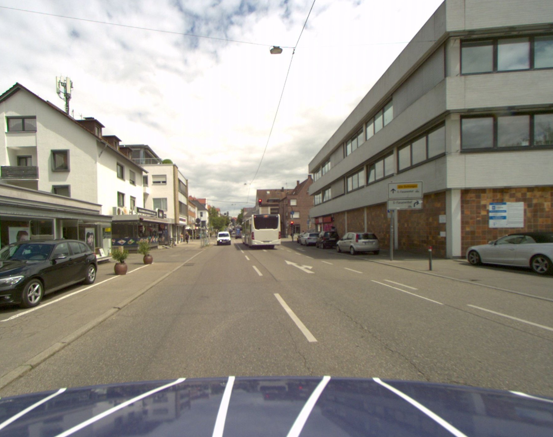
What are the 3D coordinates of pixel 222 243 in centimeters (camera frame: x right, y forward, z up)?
(-722, 3530, -318)

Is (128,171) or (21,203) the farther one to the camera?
(128,171)

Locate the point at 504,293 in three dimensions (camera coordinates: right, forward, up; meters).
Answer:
(5.82, 8.30, -2.00)

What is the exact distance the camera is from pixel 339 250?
21.0 metres

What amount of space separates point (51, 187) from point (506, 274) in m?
26.6

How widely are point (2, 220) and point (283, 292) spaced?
26.9ft

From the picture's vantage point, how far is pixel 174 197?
120ft

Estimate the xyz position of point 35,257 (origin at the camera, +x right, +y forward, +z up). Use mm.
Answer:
(-6915, 7030, -1103)

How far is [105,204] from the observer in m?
20.8

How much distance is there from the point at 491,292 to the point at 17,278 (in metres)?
11.4

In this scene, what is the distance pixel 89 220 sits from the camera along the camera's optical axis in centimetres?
1172

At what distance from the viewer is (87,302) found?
6.24m

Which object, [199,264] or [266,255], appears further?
[266,255]

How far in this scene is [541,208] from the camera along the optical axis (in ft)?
51.1

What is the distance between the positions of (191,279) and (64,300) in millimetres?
4219

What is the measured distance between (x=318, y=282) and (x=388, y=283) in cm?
222

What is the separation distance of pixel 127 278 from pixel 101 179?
14342mm

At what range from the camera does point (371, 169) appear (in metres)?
25.8

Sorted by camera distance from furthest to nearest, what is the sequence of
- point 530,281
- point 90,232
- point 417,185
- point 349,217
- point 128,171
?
point 349,217 → point 128,171 → point 417,185 → point 90,232 → point 530,281

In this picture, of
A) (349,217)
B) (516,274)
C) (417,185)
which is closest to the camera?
(516,274)

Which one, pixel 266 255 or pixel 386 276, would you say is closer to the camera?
pixel 386 276

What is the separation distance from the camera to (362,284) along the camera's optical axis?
919 cm

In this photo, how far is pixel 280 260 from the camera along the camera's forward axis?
1639 centimetres
